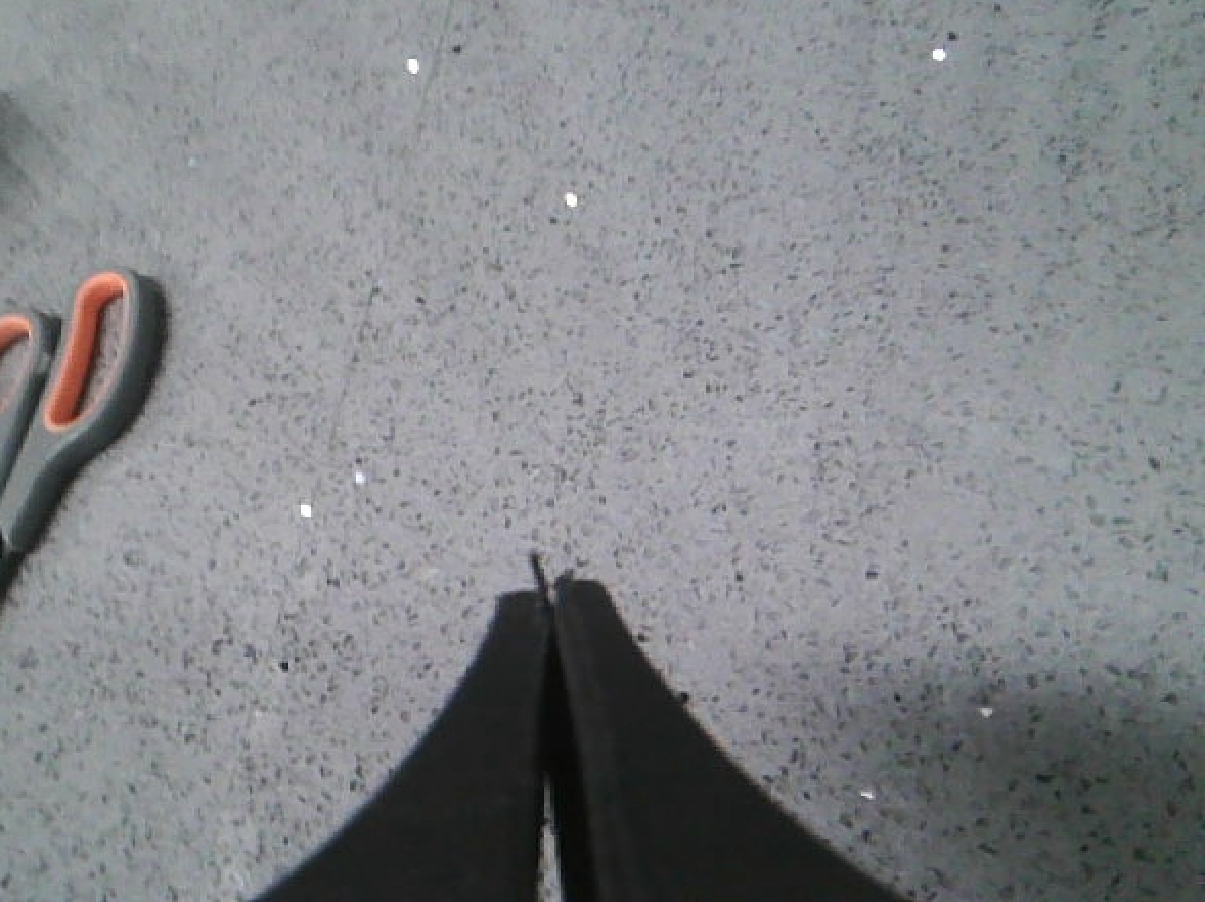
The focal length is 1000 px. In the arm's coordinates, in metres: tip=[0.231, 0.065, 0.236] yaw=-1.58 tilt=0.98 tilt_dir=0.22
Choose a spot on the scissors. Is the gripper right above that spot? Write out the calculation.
Scissors: pixel (33, 436)
Going straight down, the gripper lands at: (752, 835)
Offset right in the picture ≈ -0.208 m
Offset up in the picture ≈ 0.133 m
Picture right, in the arm's axes = (cos(yaw), sin(yaw)) = (cos(-1.58), sin(-1.58)) = (-0.009, -1.000)
Picture up, in the arm's axes = (-sin(yaw), cos(yaw)) = (1.000, -0.009)
Move = offset right × picture right + offset up × picture up = -0.208 × (-0.009, -1.000) + 0.133 × (1.000, -0.009) = (0.135, 0.207) m
Target = tip + move = (0.231, 0.065) + (0.135, 0.207) = (0.366, 0.272) m
Length of the move = √(0.135² + 0.207²) = 0.247 m
Lined up (within 0.02 m)? 0.247 ≥ 0.02, so no
